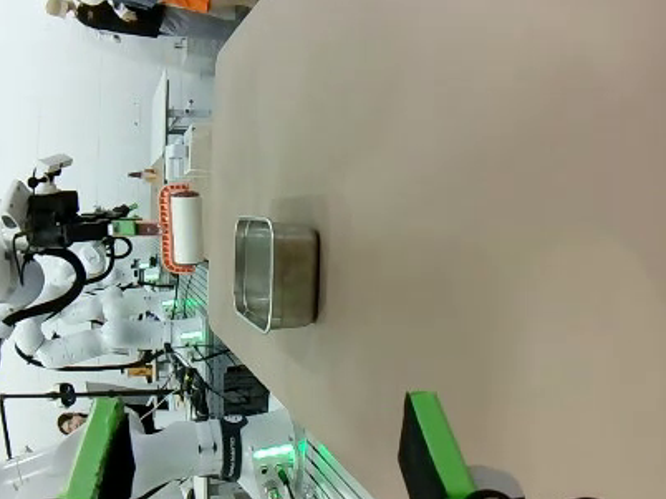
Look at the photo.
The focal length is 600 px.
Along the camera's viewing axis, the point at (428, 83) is 444 millimeters out.
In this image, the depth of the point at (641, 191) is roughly 261 millimeters.
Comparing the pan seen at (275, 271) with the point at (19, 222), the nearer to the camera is the pan seen at (275, 271).
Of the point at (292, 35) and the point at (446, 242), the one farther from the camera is the point at (292, 35).
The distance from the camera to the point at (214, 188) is 1229 millimeters.
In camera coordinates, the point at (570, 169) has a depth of 307 millimeters.
